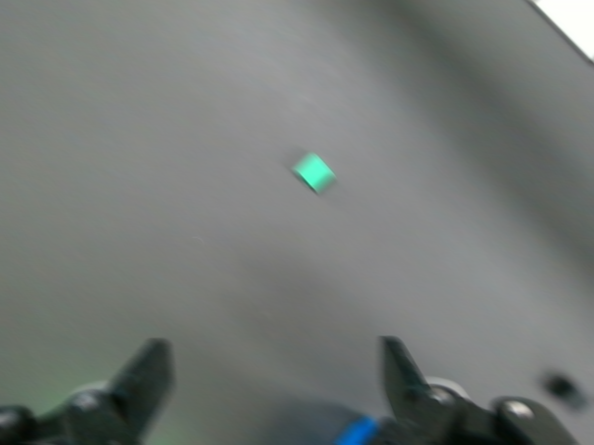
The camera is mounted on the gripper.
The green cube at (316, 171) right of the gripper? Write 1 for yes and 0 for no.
1
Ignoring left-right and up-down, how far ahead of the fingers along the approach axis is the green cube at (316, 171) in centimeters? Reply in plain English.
Along the tool axis, the green cube at (316, 171) sits beyond the tool tip by 36.7 cm.
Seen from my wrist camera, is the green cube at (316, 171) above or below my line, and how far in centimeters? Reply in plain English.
The gripper-frame vertical offset from the gripper line to the green cube at (316, 171) comes out to 10.9 cm up.
